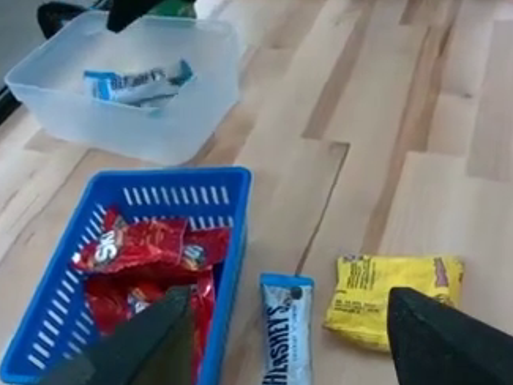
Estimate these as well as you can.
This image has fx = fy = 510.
Taking the yellow pack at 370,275 as the fixed target, in which direction, right or left, must the blue basket at 201,193 travel within the frame? -> right
which way does the blue basket at 201,193 move in the image to get to the yellow pack, up or down? -> down
